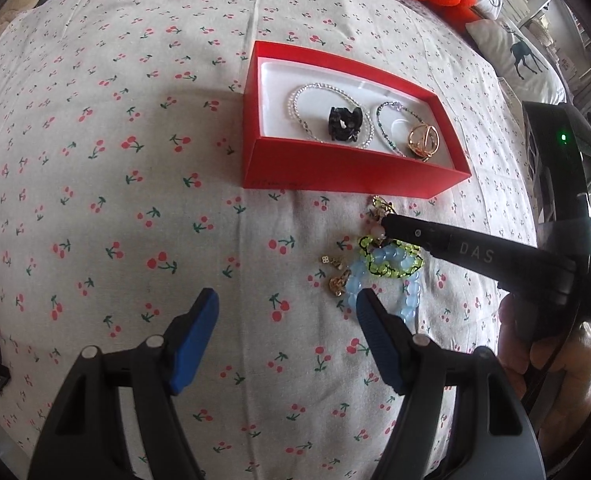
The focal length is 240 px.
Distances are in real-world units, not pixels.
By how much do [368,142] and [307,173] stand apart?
1.99 inches

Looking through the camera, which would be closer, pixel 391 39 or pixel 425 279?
pixel 425 279

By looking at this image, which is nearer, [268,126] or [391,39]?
[268,126]

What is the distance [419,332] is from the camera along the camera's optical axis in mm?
170

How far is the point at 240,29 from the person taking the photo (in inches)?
7.01

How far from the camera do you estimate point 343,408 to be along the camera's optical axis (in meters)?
0.137

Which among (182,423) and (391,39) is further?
(391,39)

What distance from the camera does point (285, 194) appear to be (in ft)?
0.546

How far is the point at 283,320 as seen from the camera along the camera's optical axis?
0.475ft

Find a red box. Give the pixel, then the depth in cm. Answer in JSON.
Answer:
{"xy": [355, 177], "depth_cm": 15.6}

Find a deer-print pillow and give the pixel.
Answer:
(520,55)

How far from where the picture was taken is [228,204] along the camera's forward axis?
14.8 cm

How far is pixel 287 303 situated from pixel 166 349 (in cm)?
9.0

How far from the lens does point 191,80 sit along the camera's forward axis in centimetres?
15.3

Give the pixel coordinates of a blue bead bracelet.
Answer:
(412, 294)

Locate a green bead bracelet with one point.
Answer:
(395, 265)

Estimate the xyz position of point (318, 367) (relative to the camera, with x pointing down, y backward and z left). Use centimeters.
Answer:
(8.3, -14.3, -1.6)

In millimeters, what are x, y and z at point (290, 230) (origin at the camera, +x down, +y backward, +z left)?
(-6, -162, 4)

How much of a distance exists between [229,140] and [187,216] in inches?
2.46

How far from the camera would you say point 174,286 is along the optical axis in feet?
0.424
